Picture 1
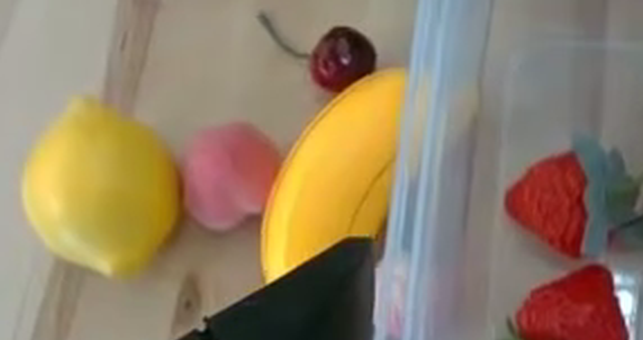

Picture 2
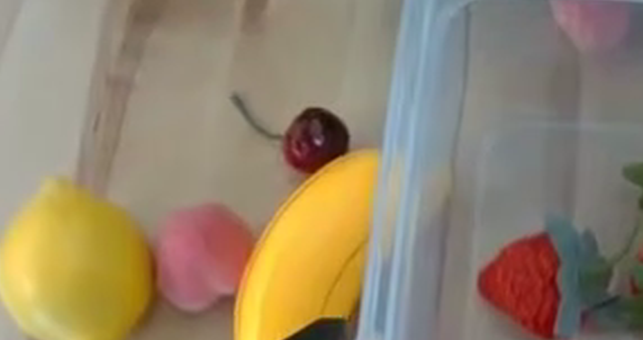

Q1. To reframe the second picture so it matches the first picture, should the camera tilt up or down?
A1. down

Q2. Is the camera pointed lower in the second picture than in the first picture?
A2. no

